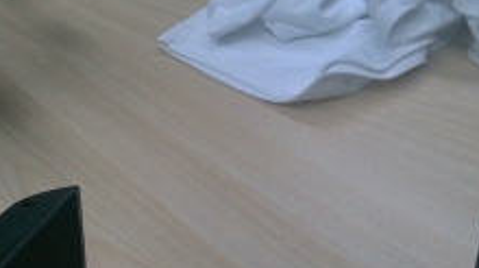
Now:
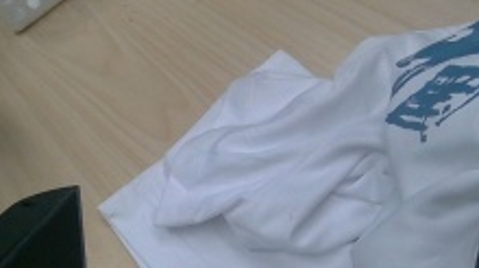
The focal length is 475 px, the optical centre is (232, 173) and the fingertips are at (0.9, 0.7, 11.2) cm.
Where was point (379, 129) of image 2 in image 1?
out of view
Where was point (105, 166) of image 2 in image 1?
[156, 24]
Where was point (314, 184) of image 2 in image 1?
out of view
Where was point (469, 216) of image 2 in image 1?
out of view
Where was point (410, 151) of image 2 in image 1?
out of view
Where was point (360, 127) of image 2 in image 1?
out of view
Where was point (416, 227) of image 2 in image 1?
out of view
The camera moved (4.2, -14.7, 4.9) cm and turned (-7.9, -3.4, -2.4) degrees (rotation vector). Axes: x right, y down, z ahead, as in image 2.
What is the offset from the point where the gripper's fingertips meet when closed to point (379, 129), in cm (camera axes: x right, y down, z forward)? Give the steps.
Same point in image 1: out of view, so can't triangulate
Depth: about 19.1 cm
Right of the camera = (x - centre x) * depth / focal length = (379 - 232) * 19.1 / 475 = 5.9 cm
Down from the camera = (y - centre y) * depth / focal length = (129 - 173) * 19.1 / 475 = -1.8 cm
From the fingertips = (right, down, depth) - fingertips = (5.9, -1.8, 19.1) - (0.9, 0.7, 11.2) = (5.0, -2.5, 7.9) cm
Would the fingertips close on that exact spot? no
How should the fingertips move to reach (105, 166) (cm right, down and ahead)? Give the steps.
Same point in image 1: (156, 24)
Lens distortion: small
Corrected for the turn = (156, 24) rotated by (7.9, 3.4, 2.4) degrees = (189, -53)
Parallax in y = -53 - 166 = -219 px
Pixels from centre = -53 - 173 = -226 px
Depth = (focal length * move down - pixels from centre * move ahead) / parallax = (475 * (-14.7) - (-226) * 4.9) / (-219) = (-6982.5 - (-1107.4)) / (-219) = -5875.1 / (-219) = 26.8 cm
Right of the camera = (x - centre x) * depth / focal length = (105 - 232) * 26.8 / 475 = -7.2 cm
Down from the camera = (y - centre y) * depth / focal length = (166 - 173) * 26.8 / 475 = -0.4 cm
From the fingertips = (right, down, depth) - fingertips = (-7.2, -0.4, 26.8) - (0.9, 0.7, 11.2) = (-8.1, -1.1, 15.6) cm
Would the fingertips close on that exact spot? no
